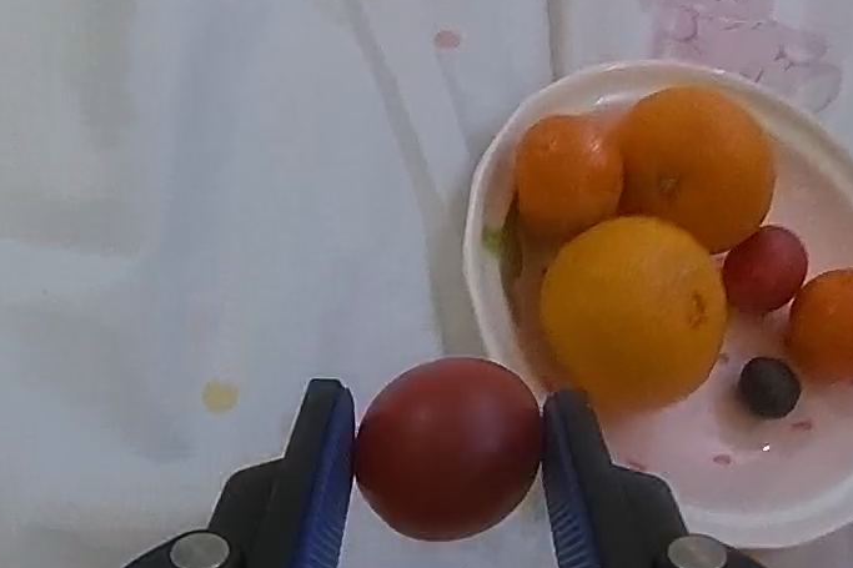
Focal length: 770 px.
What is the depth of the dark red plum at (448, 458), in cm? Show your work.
True size: about 2.9 cm
Edge pixels: (448, 358), (448, 541)
Apparent size = 541 - 358 = 183 px
Distance from the camera = focal length * true size / apparent size = 770 * 2.9 / 183 = 12.2 cm
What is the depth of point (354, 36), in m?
0.30
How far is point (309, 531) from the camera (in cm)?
8.4
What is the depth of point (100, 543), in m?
0.18
